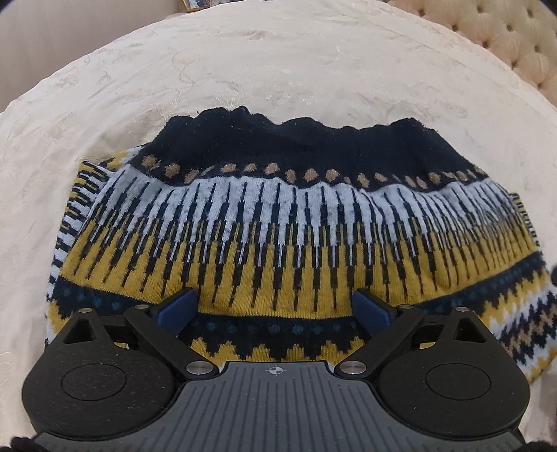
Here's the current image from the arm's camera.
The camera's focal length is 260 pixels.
what is distance of pixel (327,26) to the camera
No need to be exact.
47 cm.
Checking: how far is pixel (377,116) from my camera right now? No need to be exact.
26 cm.
Where in the image can you see the knitted sweater?
(279,236)
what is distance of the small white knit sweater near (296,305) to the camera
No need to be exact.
Small white knit sweater not visible.
